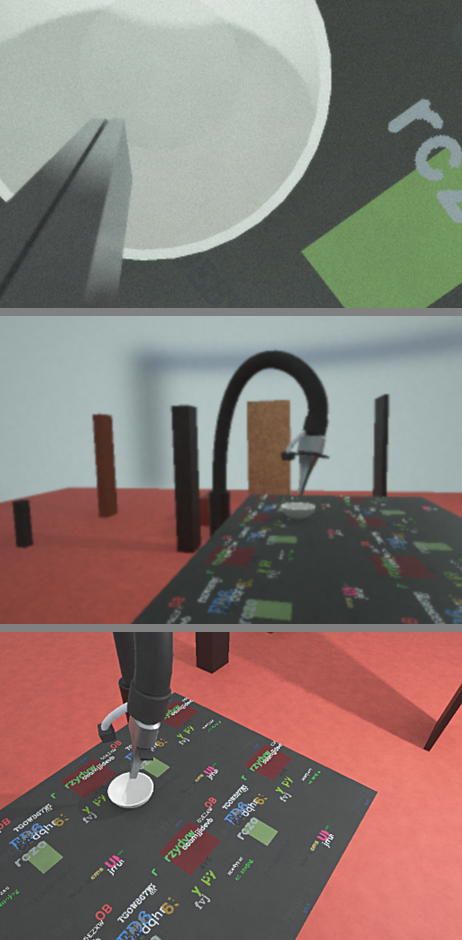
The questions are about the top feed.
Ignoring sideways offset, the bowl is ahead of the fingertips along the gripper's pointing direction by 6.3cm.
